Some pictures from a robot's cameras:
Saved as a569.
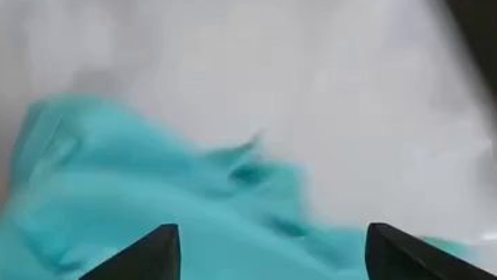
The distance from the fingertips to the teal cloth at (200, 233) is 0.155 metres.
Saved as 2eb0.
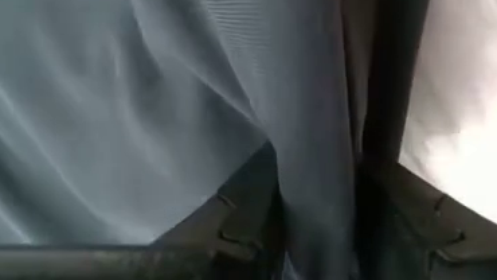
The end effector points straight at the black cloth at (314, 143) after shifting 0.002 metres left and 0.015 metres up.
